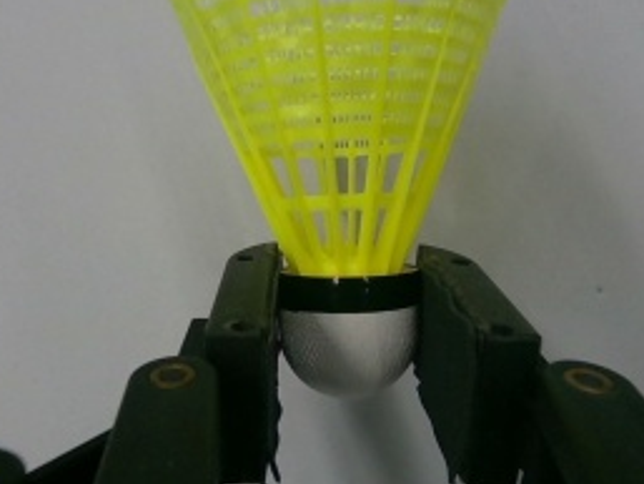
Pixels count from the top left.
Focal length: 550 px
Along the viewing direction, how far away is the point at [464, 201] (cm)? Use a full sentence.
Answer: In camera coordinates, the point at [464, 201] has a depth of 14 cm.
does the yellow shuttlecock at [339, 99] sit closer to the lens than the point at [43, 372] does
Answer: Yep.
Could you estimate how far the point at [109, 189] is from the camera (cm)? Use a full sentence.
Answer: Relative to the camera, the point at [109, 189] sits at a depth of 15 cm.
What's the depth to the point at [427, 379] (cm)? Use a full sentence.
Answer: The point at [427, 379] lies at roughly 9 cm from the camera.
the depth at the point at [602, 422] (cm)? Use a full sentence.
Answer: The point at [602, 422] lies at roughly 6 cm from the camera.
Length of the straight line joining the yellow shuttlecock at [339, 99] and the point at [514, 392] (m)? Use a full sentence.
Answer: The actual distance between the yellow shuttlecock at [339, 99] and the point at [514, 392] is close to 0.05 m.
